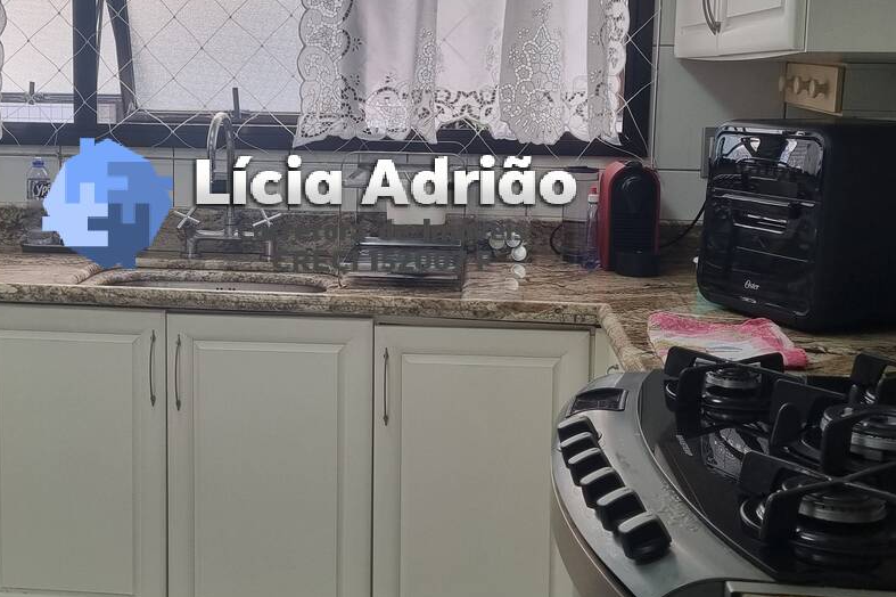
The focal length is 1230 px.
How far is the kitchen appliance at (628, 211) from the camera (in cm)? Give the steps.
Edge pixels: (628, 160), (628, 276)
Physical span ≈ 27.0 cm
Span in pixels = 276 - 160 = 116 px
Depth = focal length * physical span / span in pixels = 1230 * 27.0 / 116 = 286.3 cm
